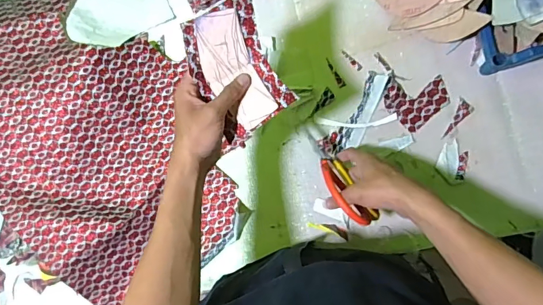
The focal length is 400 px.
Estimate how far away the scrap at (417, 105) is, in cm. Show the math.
Endpoints: (383, 102), (450, 102)
True size: about 10.6 cm
Apparent size = 450 - 383 = 67 px
Distance from the camera = focal length * true size / apparent size = 400 * 10.6 / 67 = 63.3 cm
